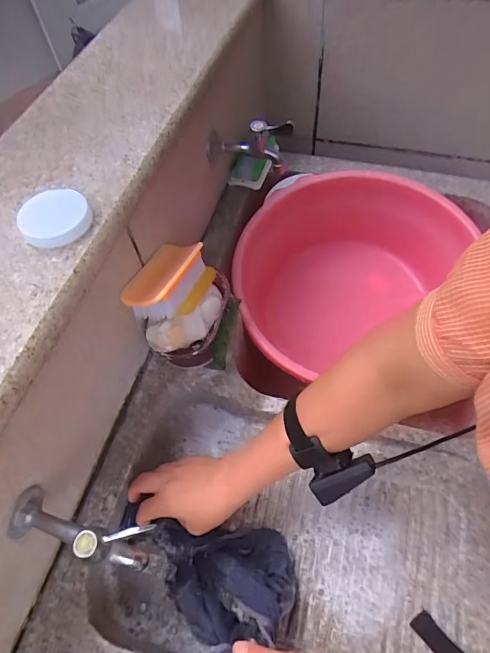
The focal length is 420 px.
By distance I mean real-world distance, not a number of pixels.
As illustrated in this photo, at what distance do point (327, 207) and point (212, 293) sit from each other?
39.4 cm

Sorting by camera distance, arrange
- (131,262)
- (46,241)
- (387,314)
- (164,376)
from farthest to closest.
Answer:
1. (387,314)
2. (164,376)
3. (131,262)
4. (46,241)

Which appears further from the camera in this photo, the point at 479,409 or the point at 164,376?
the point at 164,376

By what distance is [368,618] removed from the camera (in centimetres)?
47.9

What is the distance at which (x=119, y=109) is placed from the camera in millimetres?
559

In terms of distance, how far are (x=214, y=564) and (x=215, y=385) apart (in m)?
0.231

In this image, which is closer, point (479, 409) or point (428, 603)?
point (479, 409)

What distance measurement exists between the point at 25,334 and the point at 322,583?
436 mm

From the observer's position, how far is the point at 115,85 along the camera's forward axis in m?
0.596

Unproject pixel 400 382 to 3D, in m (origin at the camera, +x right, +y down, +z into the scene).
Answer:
(0.138, 0.050, 0.372)

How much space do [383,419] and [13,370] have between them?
330 millimetres

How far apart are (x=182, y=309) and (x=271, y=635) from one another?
0.365m

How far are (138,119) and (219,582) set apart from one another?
0.586m

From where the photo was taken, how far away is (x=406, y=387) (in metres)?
0.372

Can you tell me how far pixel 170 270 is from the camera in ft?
1.884

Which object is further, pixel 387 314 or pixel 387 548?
pixel 387 314

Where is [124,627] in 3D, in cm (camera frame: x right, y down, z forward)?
(-14.7, 36.7, 52.0)

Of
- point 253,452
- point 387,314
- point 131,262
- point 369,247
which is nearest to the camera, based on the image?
point 253,452

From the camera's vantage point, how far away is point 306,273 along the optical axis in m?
0.973

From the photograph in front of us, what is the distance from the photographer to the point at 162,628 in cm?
51.9

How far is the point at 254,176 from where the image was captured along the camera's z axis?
2.706 feet

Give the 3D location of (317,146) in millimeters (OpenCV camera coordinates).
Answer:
(188, -468, 1084)

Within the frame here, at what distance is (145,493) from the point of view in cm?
52.7
